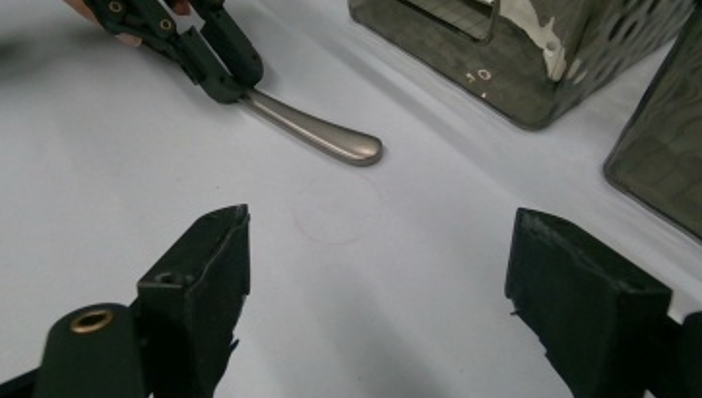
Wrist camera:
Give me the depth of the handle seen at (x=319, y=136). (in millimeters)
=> 209 mm
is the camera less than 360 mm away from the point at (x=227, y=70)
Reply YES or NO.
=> YES
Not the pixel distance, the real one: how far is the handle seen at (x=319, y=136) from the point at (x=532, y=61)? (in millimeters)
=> 100 mm
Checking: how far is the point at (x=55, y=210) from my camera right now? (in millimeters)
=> 201 mm
